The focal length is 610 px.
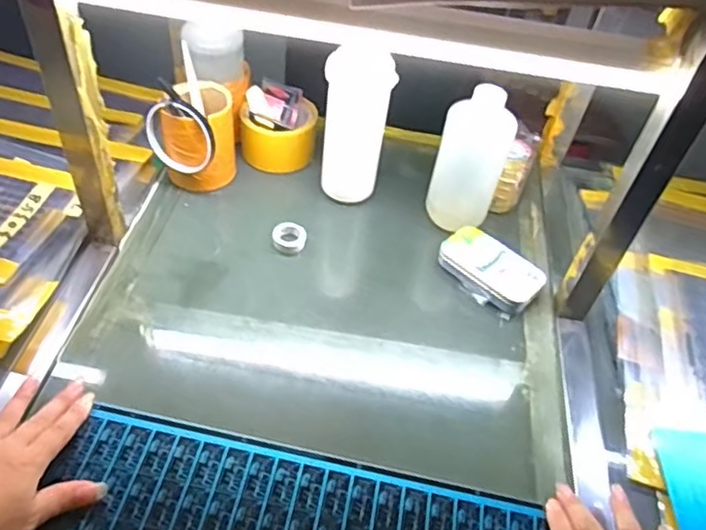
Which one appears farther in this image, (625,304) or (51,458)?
(625,304)

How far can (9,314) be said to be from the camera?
53.7 cm

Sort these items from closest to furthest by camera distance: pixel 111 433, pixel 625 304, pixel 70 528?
pixel 70 528, pixel 111 433, pixel 625 304

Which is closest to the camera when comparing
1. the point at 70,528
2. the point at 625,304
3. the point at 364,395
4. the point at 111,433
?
the point at 70,528

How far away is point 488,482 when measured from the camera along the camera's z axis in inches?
20.30

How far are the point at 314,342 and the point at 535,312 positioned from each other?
24.0cm

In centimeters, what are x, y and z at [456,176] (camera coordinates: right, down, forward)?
(11.3, -9.8, 67.0)

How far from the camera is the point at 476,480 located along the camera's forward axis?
0.515 m

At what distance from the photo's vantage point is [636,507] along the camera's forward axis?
0.523 metres

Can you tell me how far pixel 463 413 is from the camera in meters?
0.557

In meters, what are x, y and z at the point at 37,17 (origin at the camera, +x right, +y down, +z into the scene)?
(-0.244, -0.192, 0.463)

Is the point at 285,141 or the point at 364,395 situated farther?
the point at 285,141

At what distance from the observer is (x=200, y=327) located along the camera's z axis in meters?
0.606

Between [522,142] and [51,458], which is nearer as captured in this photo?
[51,458]

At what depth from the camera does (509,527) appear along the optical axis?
1.625 ft

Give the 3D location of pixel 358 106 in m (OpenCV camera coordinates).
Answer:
(0.006, -0.171, 0.658)

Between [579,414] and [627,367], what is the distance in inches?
3.02

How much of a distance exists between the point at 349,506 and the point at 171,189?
420 millimetres

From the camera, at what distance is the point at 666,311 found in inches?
26.02

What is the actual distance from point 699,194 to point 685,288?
0.642ft

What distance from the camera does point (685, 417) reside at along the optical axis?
0.584 metres

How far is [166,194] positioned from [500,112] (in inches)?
15.22

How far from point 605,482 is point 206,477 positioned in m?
0.341
